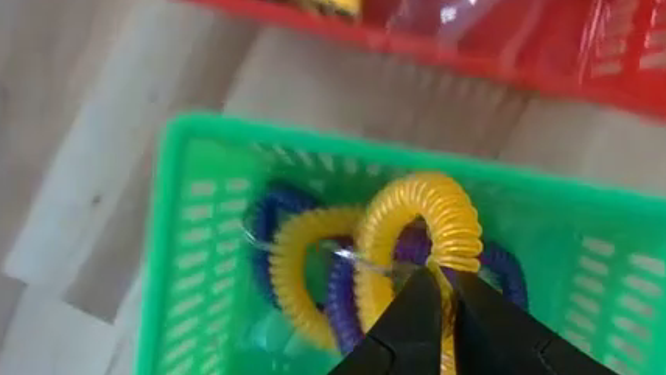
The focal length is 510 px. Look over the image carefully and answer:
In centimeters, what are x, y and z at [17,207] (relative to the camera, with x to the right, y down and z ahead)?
(-11.3, 0.8, 19.6)

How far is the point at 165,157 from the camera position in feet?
0.435

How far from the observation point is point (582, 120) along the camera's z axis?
18.3cm

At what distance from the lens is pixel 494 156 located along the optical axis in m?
0.185

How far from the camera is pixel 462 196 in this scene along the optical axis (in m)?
0.117

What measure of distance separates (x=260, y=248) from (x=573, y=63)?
5.20 inches

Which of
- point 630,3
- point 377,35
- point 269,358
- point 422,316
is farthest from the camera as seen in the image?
point 269,358

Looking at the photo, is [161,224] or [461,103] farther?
[461,103]

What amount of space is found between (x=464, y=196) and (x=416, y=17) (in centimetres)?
8.9

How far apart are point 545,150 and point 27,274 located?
0.199 meters

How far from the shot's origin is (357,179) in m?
0.175

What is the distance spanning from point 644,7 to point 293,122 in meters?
0.124

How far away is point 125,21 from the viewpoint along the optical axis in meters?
0.189

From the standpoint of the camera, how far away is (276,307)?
0.183m

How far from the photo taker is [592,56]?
0.175 meters

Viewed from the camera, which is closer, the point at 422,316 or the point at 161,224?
the point at 422,316

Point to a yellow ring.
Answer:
[424,224]

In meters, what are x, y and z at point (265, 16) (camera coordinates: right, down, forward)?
(-0.016, -0.043, 0.131)
